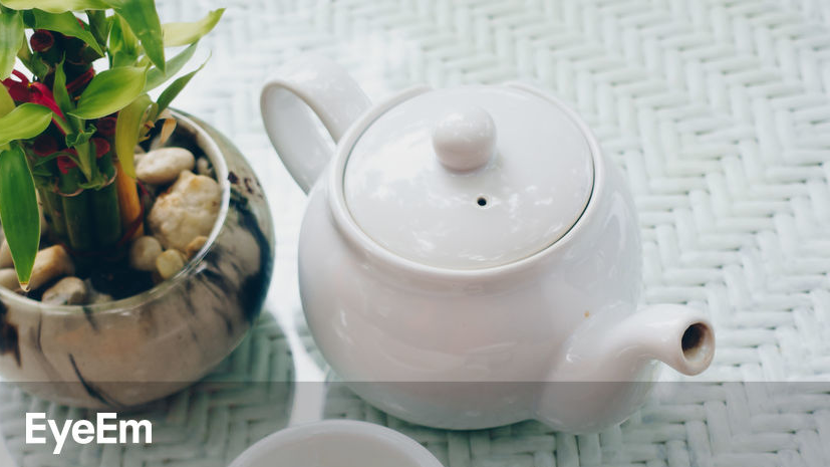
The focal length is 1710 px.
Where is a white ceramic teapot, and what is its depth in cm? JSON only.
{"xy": [473, 256], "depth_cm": 49.0}
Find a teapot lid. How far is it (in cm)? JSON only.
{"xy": [469, 177], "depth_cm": 49.2}
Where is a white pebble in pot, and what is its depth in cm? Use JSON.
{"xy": [186, 211], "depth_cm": 54.4}
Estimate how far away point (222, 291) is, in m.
0.538
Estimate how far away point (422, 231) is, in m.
0.494
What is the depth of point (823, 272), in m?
0.579
